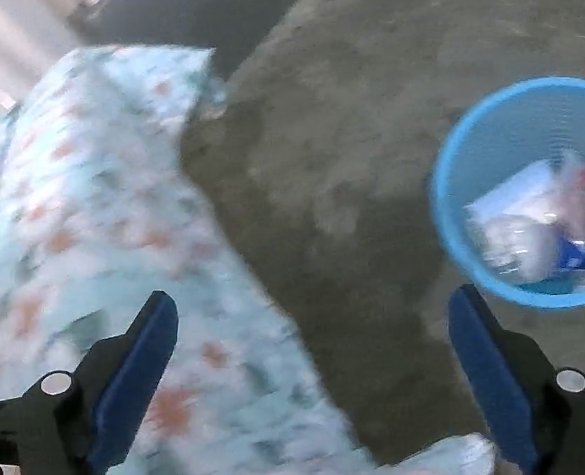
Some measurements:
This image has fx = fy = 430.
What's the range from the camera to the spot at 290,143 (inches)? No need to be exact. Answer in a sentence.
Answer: The depth of the spot at 290,143 is 35 inches.
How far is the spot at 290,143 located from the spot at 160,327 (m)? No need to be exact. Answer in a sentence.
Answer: Between the spot at 290,143 and the spot at 160,327, the distance is 0.82 metres.
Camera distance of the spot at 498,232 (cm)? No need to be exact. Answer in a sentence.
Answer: Looking through the camera, the spot at 498,232 is about 42 centimetres away.
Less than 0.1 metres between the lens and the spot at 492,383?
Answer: yes
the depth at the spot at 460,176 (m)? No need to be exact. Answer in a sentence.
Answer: The depth of the spot at 460,176 is 0.44 metres.
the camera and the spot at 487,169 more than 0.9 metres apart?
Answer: no
